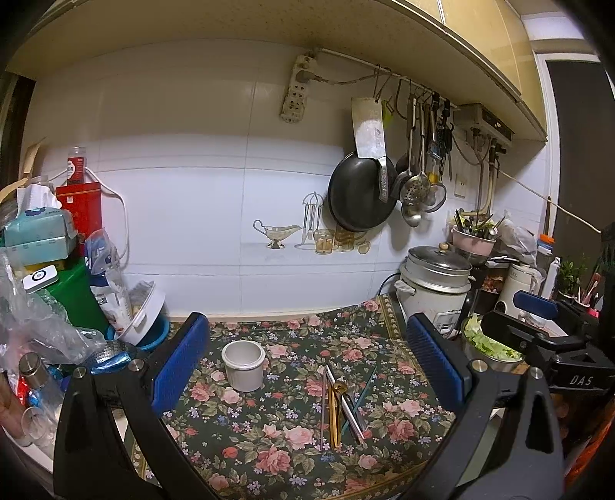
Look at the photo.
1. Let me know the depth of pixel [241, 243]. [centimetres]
It's roughly 62.5cm from the lens.
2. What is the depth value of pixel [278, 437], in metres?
That's 0.338m.
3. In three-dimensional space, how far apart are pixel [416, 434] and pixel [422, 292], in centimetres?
Around 40.8cm, point to point.
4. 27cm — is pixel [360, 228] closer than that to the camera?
no
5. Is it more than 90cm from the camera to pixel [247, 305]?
no
